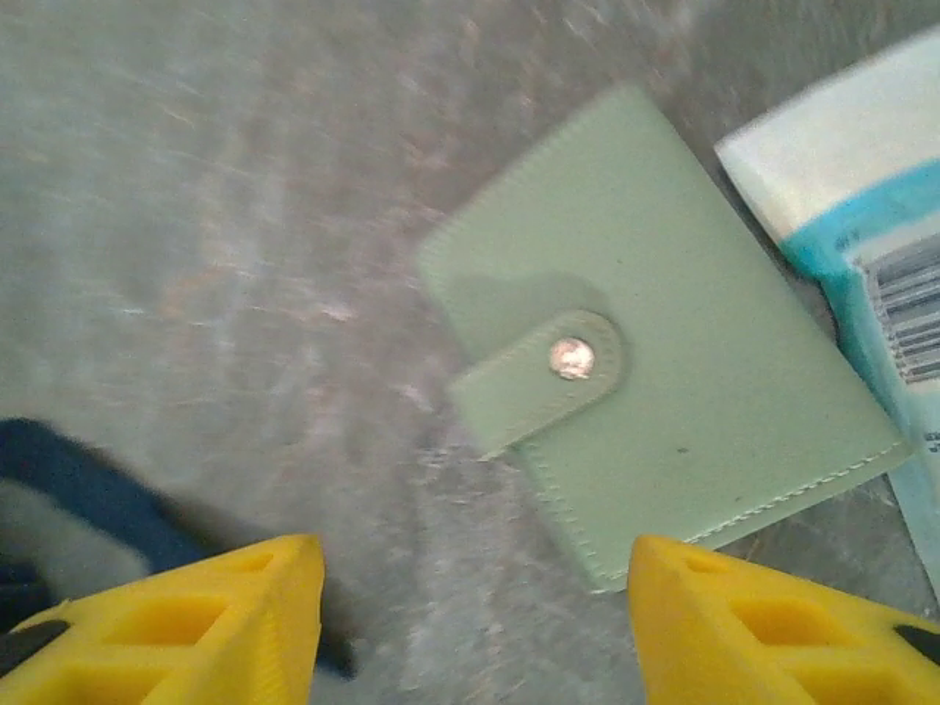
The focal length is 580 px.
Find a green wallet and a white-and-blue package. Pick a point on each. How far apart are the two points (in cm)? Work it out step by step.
Green wallet: at (661, 441), depth ≈ 13.0 cm
White-and-blue package: at (867, 191), depth ≈ 11.9 cm
Gap across the image ≈ 6.7 cm
Depth gap = 13.0 - 11.9 = 1.1 cm
Distance = sqrt(gap across the image^2 + depth gap^2) = sqrt(6.7^2 + 1.1^2) = 6.8 cm
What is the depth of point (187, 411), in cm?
21.3
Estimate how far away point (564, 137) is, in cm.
14.9
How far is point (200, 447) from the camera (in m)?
0.209
